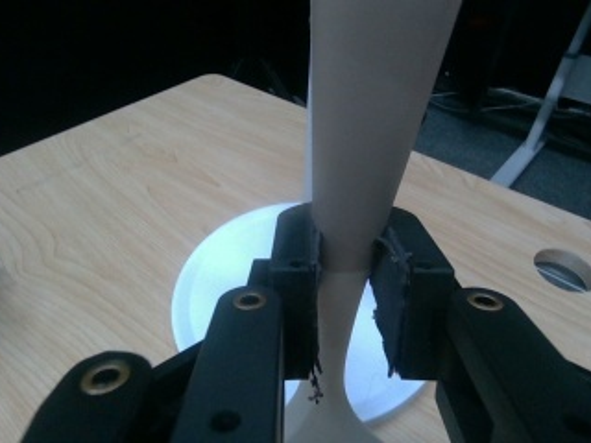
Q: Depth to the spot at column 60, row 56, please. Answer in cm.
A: 99.5cm.
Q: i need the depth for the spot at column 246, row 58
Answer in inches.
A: 58.0in.
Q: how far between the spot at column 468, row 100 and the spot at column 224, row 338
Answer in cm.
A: 200.7cm.
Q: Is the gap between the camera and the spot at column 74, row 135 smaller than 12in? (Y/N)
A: N.
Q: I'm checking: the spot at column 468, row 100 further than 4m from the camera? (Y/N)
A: N.
